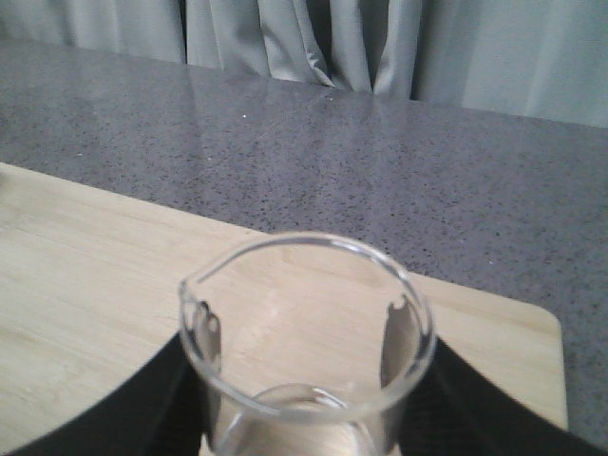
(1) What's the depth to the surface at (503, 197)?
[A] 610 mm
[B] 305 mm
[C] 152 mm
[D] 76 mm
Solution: [B]
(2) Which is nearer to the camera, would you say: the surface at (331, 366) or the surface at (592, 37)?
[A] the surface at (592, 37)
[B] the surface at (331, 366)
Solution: [B]
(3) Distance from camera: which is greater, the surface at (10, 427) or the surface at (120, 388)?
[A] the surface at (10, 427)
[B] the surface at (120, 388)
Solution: [A]
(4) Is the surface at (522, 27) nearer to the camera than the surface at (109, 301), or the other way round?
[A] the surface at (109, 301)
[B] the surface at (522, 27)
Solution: [A]
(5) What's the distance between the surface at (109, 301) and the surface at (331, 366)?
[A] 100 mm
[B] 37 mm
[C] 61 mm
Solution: [A]
